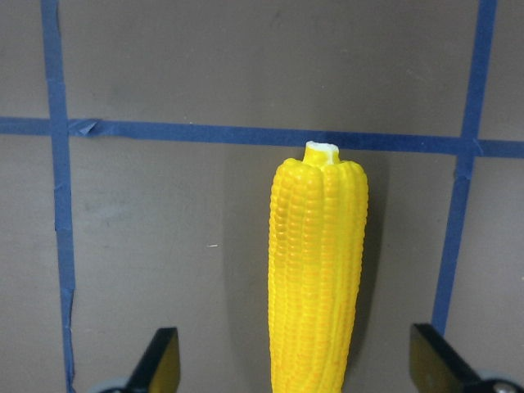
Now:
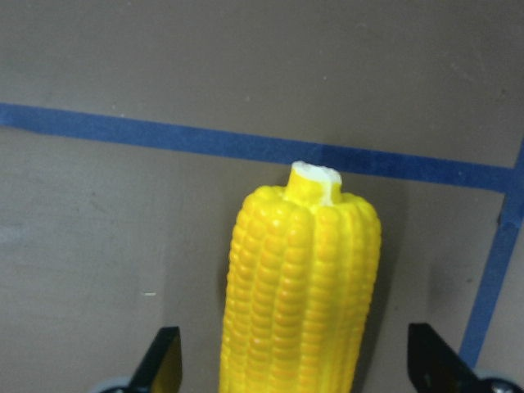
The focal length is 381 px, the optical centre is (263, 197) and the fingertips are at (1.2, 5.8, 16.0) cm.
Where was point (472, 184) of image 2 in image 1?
[432, 150]
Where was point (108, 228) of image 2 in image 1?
[183, 201]
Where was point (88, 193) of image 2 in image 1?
[169, 177]
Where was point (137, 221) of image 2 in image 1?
[203, 194]
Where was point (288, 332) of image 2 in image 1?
[312, 244]
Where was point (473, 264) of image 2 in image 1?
[440, 208]
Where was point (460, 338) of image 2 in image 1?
[438, 265]
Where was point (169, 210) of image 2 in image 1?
[224, 185]
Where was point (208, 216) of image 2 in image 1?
[250, 186]
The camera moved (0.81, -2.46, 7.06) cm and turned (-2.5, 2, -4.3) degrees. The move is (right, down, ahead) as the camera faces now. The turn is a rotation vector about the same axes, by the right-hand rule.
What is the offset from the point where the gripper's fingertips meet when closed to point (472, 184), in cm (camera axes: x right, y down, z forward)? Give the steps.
Same point in image 1: (432, 150)
Lens distortion: small
With the camera's turn undone = (432, 150) rotated by (2.5, -2, 4.3) degrees = (421, 146)
Disparity in x = 421 - 472 = -51 px
Pixels from centre = 421 - 263 = 158 px
Depth = (focal length * move right - pixels from centre * move ahead) / disparity = (381 * 0.81 - 158 * 7.06) / (-51) = (308.61 - 1115.48) / (-51) = -806.87 / (-51) = 15.8 cm
Right of the camera = (x - centre x) * depth / focal length = (472 - 263) * 15.8 / 381 = 8.7 cm
Down from the camera = (y - centre y) * depth / focal length = (184 - 197) * 15.8 / 381 = -0.5 cm
From the fingertips = (right, down, depth) - fingertips = (8.7, -0.5, 15.8) - (1.2, 5.8, 16.0) = (7.5, -6.3, -0.2) cm
Is that point where the fingertips would close? no
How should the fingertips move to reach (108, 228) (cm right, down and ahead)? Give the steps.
Same point in image 1: (183, 201)
Lens distortion: small
With the camera's turn undone = (183, 201) rotated by (2.5, -2, 4.3) degrees = (169, 178)
Disparity in x = 169 - 108 = 61 px
Pixels from centre = 169 - 263 = -94 px
Depth = (focal length * move right - pixels from centre * move ahead) / disparity = (381 * 0.81 - (-94) * 7.06) / 61 = (308.61 - (-663.64)) / 61 = 972.25 / 61 = 15.9 cm
Right of the camera = (x - centre x) * depth / focal length = (108 - 263) * 15.9 / 381 = -6.5 cm
Down from the camera = (y - centre y) * depth / focal length = (228 - 197) * 15.9 / 381 = 1.3 cm
From the fingertips = (right, down, depth) - fingertips = (-6.5, 1.3, 15.9) - (1.2, 5.8, 16.0) = (-7.7, -4.5, -0.1) cm
Is that point where the fingertips would close? no
